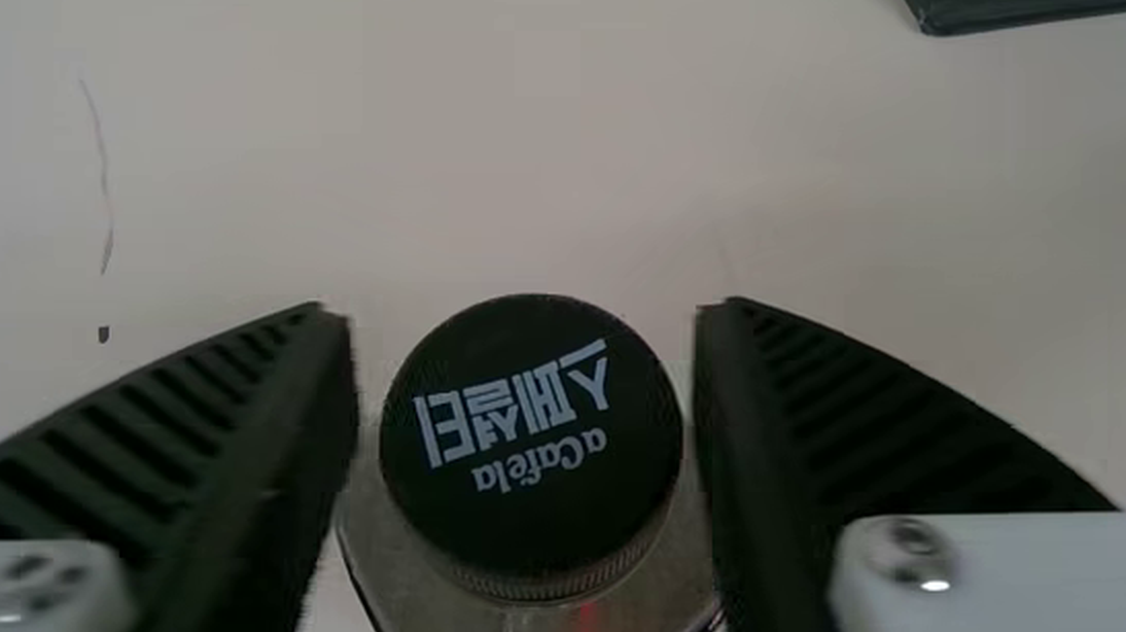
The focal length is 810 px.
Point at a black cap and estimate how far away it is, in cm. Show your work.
Pixel: (532, 416)
Edge pixels: (427, 336), (643, 551)
Size in the image = √((643 - 427)² + (551 - 336)²) = 305 px
Real size ≈ 4.0 cm
Depth = focal length · real size / size in the image = 810 · 4.0 / 305 = 10.6 cm
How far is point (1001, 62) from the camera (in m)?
0.37
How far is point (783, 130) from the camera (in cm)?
34.3
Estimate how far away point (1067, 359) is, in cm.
29.2
